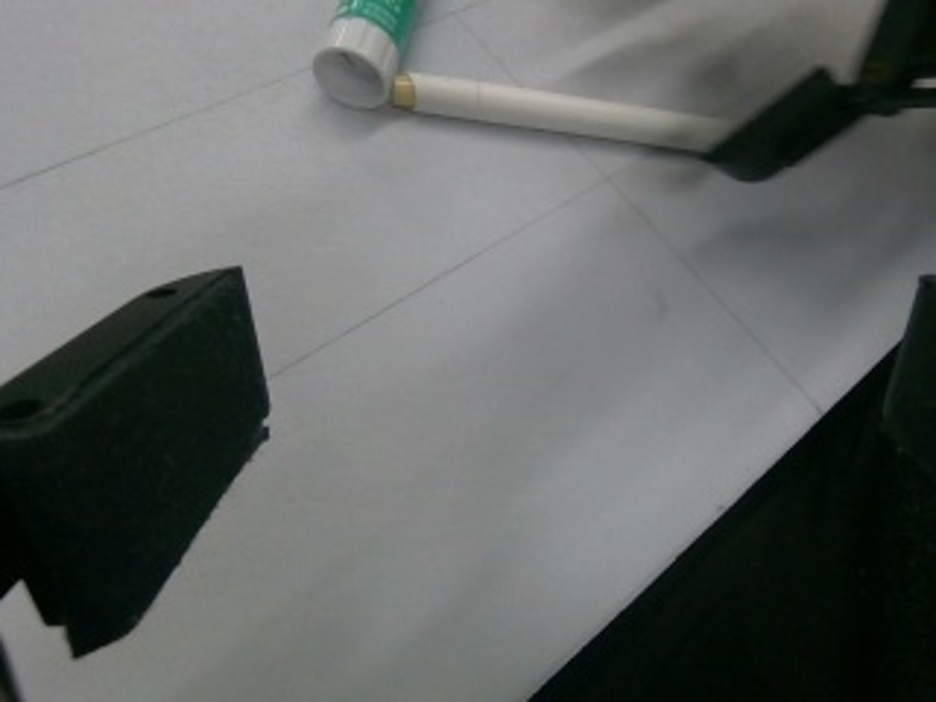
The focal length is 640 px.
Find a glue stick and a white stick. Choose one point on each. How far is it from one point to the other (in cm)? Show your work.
Glue stick: pixel (367, 45), depth ≈ 19.9 cm
White stick: pixel (440, 95), depth ≈ 21.7 cm
Difference in the image plane ≈ 2.2 cm
Depth difference = 21.7 - 19.9 = 1.8 cm
Straight-line distance = √(difference in the image plane² + depth difference²) = √(2.2² + 1.8²) = 2.8 cm
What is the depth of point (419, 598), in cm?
15.9
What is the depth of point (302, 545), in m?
0.158
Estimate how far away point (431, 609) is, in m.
0.158
